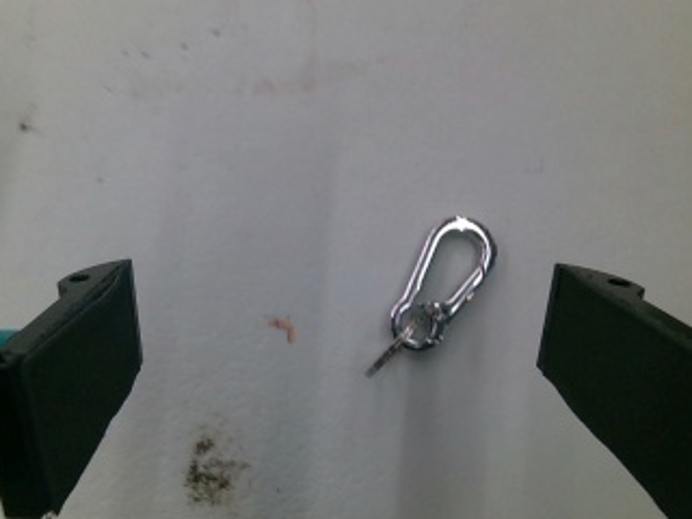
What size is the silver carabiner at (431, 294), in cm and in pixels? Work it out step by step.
True span: about 4.6 cm
Endpoints: (403, 337), (478, 224)
Span in pixels = sqrt((478 - 403)^2 + (337 - 224)^2) = 136 px
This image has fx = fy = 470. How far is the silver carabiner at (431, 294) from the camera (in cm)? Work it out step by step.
Distance = focal length * true span / span in pixels = 470 * 4.6 / 136 = 15.9 cm
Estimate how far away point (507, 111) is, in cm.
16.8
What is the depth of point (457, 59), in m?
0.174
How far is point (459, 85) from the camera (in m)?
0.172
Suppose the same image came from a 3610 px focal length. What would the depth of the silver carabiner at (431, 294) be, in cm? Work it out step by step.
Distance = focal length * true span / span in pixels = 3610 * 4.6 / 136 = 122.1 cm
